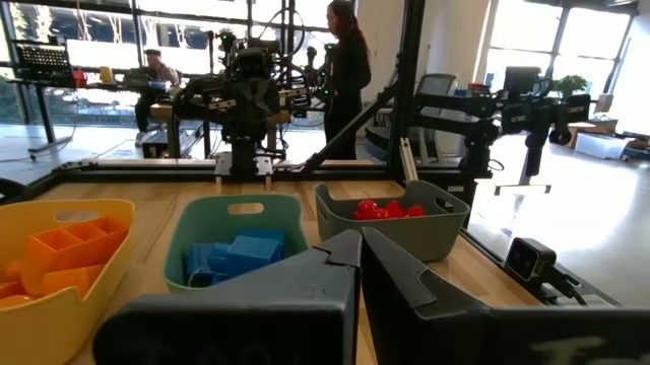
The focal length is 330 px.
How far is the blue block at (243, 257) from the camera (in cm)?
33.0
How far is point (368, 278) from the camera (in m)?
0.088
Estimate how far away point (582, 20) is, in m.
4.265
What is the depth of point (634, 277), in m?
2.130
